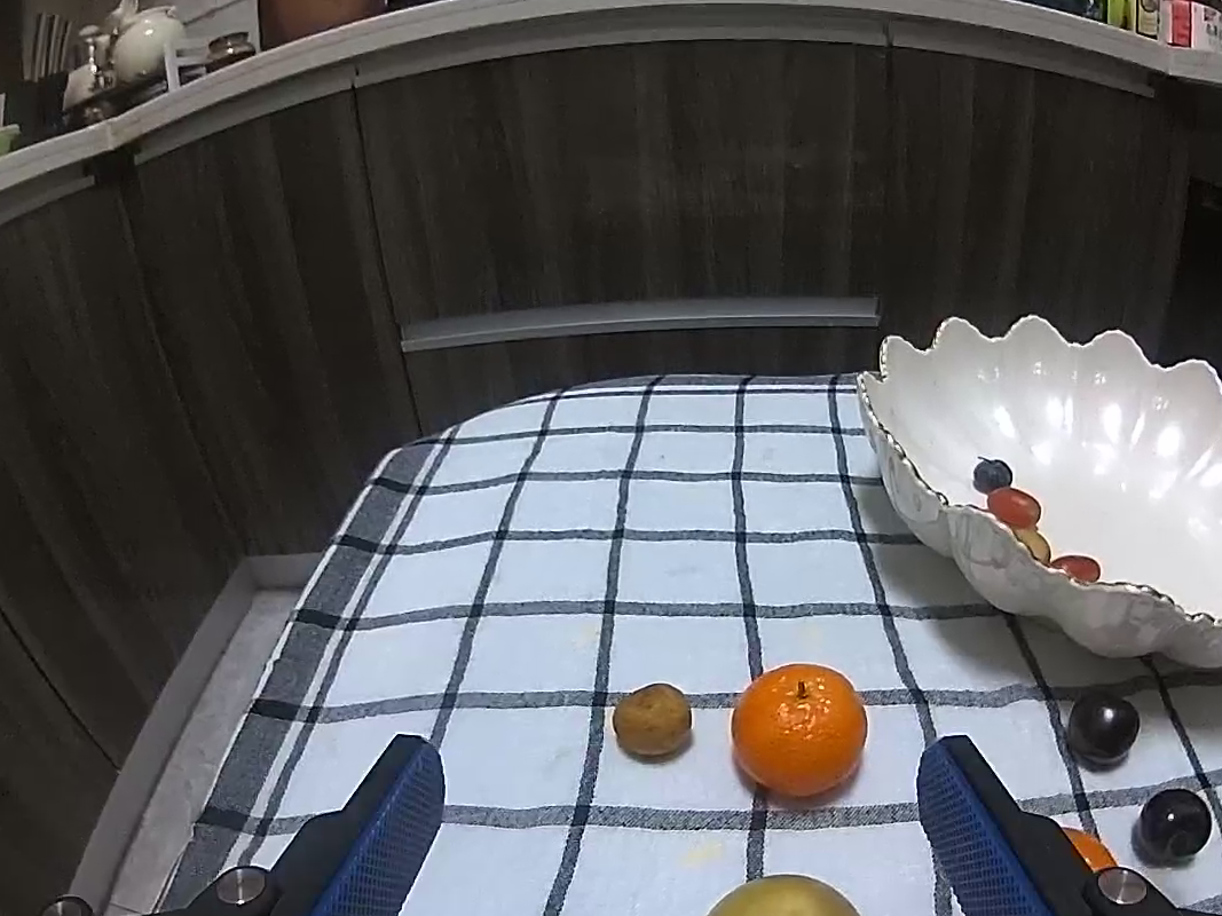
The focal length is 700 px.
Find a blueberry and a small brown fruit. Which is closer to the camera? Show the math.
Blueberry: at (1175, 823), depth ~ 18.2 cm
Small brown fruit: at (653, 725), depth ~ 23.7 cm
Comparison: 18.2 < 23.7
Closer to the camera: blueberry
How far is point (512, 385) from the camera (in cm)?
84.7
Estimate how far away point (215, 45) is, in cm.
83.2
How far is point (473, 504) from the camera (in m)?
0.376
